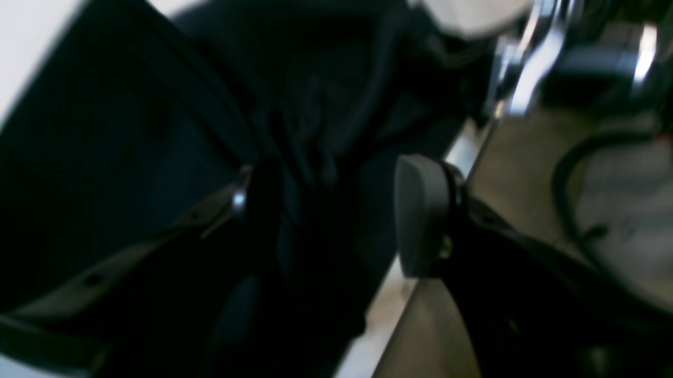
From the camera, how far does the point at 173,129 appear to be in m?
0.167

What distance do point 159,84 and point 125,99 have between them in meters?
0.019

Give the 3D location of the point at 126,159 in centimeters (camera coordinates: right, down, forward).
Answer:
(-12.0, -1.8, 15.8)

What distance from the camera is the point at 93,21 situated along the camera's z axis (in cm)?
15.2

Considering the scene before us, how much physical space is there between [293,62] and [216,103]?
59 millimetres

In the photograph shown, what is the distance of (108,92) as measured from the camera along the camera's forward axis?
156 mm

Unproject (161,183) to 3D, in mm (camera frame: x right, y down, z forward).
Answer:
(-103, -5, 162)

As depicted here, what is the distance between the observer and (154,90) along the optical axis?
0.164 meters

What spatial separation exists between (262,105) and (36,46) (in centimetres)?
11.4

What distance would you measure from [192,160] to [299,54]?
0.100 meters

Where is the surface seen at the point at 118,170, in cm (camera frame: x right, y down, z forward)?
(-12.3, -1.2, 15.6)

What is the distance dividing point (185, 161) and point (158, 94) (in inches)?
1.65

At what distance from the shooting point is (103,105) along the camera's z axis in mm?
155

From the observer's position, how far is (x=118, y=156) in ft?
0.514

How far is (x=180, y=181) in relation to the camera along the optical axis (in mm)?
163

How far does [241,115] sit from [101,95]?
7.3 cm

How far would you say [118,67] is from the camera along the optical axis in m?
0.158

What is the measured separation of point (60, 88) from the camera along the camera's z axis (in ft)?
0.474
